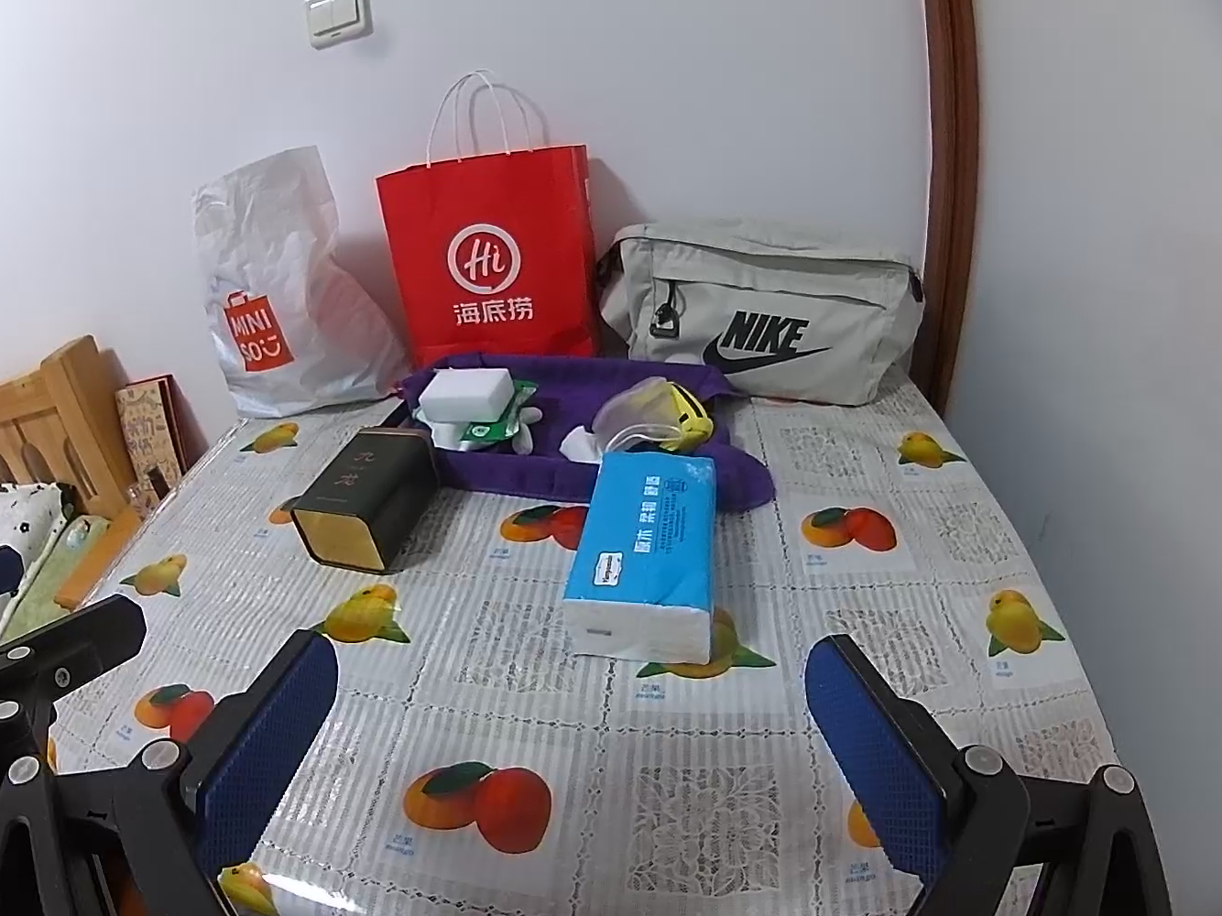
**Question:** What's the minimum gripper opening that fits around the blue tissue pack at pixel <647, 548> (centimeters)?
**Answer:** 8.5 cm

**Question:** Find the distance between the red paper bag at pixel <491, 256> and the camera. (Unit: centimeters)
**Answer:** 60.5 cm

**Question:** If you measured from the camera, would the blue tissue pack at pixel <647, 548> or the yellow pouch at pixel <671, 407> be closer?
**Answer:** The blue tissue pack

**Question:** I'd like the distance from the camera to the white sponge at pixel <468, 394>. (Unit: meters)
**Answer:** 0.523 m

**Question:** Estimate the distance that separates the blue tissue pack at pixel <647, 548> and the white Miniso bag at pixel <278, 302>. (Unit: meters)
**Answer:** 0.496 m

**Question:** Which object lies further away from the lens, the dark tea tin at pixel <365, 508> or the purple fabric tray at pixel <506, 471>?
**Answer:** The purple fabric tray

